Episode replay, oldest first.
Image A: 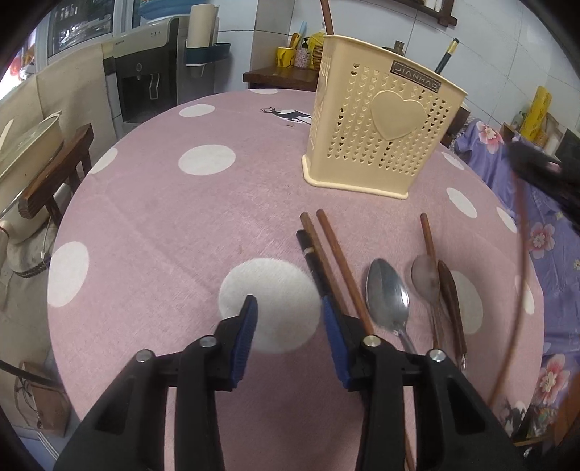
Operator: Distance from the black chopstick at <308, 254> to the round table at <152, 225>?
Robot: 0.138m
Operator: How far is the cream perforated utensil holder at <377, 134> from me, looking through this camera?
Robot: 0.179m
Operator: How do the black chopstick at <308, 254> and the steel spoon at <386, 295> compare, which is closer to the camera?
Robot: the steel spoon
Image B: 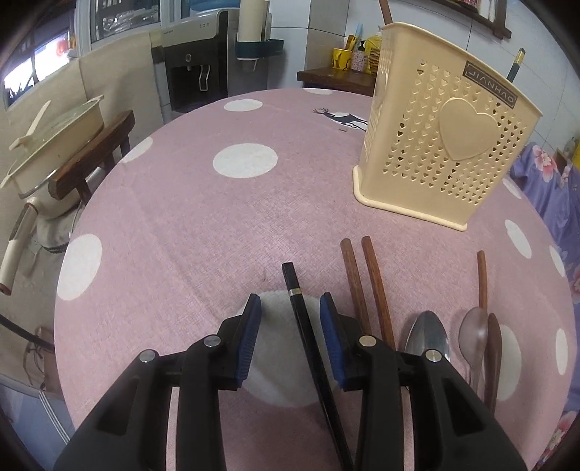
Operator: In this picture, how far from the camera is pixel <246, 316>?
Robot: 0.097m
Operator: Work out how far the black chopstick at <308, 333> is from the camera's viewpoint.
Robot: 0.118m
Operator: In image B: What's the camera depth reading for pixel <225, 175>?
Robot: 0.202m
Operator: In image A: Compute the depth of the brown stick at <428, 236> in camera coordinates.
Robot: 0.206m
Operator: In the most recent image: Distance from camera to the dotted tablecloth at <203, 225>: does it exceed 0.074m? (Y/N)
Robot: Y
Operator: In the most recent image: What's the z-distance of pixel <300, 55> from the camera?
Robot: 0.608m
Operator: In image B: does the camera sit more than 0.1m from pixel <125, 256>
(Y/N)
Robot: Y
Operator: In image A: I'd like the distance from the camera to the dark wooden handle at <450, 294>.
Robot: 0.159m
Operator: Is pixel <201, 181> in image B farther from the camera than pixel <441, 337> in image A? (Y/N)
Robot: Y
